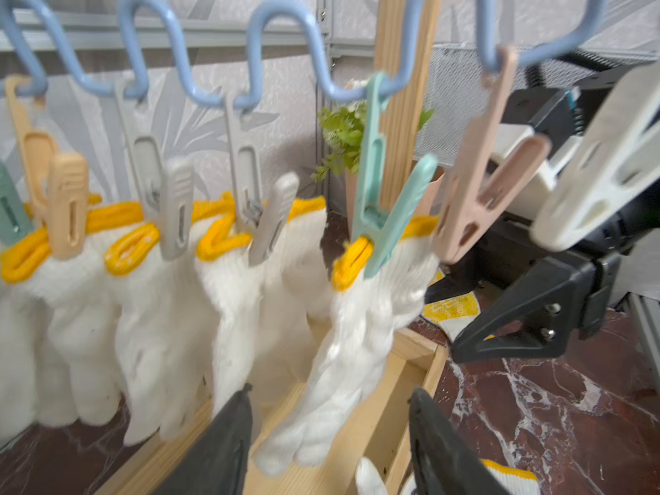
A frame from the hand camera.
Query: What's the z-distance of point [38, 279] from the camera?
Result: 5.3 in
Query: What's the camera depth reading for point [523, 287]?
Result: 6.6 in
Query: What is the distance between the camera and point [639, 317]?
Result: 20.2 in
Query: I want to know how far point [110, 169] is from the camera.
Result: 14.7 in
